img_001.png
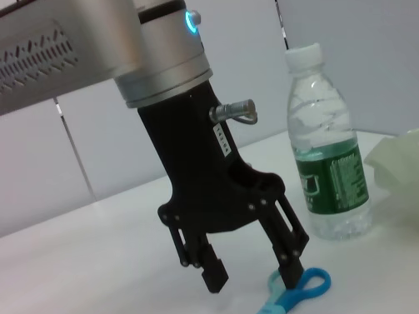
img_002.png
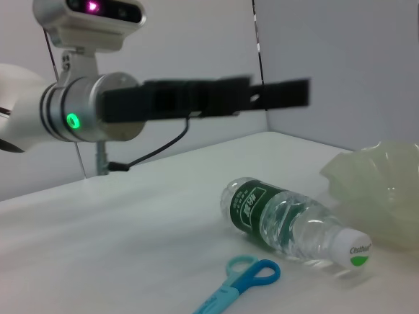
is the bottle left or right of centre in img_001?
Right
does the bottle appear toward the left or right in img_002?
Right
